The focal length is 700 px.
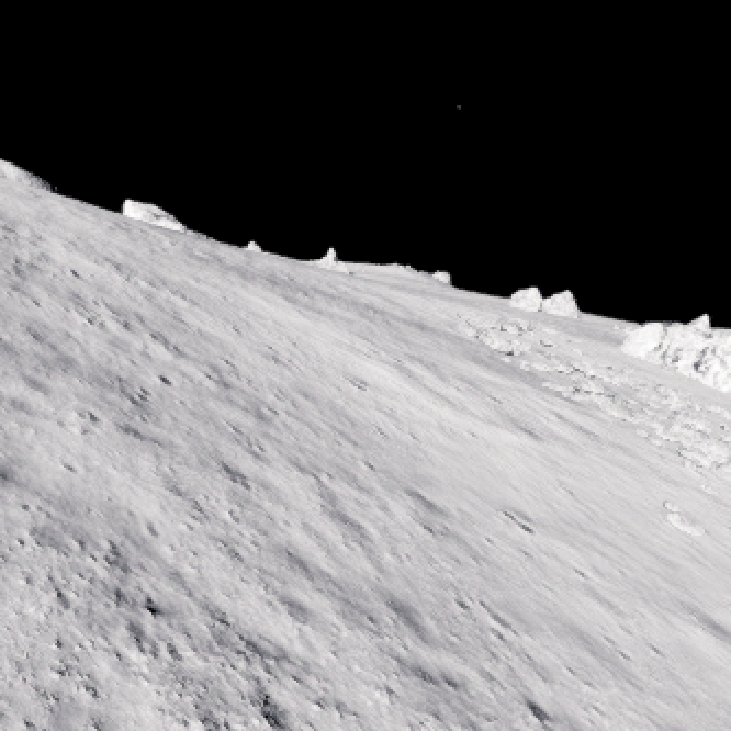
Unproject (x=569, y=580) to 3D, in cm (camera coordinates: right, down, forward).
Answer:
(405, 428, 1427)

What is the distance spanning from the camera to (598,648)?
12317 millimetres

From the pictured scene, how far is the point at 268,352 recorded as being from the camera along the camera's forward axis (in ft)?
66.1

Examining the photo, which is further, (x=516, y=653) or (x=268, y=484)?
(x=268, y=484)

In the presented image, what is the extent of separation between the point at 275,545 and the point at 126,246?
19703 millimetres

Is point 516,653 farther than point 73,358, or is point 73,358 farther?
point 73,358

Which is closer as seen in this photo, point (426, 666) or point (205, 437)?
point (426, 666)

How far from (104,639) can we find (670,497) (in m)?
18.5

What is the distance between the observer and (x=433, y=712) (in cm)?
885

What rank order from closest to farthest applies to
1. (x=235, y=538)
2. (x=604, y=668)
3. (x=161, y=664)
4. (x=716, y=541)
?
1. (x=161, y=664)
2. (x=235, y=538)
3. (x=604, y=668)
4. (x=716, y=541)

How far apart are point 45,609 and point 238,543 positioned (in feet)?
10.9

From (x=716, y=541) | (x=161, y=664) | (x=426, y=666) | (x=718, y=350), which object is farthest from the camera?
(x=718, y=350)

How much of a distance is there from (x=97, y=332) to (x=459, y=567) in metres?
9.27

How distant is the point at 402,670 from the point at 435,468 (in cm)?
773

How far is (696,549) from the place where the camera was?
18.5 meters

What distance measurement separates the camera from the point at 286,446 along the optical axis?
14293mm

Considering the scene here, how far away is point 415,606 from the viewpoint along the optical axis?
1095 centimetres

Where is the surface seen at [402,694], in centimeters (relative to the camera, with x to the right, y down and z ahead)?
(45, 408, 887)

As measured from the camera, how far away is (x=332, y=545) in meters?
11.5

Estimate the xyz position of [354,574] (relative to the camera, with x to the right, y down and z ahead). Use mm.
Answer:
(-178, 3221, 10980)

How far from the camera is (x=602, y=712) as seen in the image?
10645 millimetres

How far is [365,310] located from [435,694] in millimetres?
24245

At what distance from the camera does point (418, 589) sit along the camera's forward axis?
452 inches
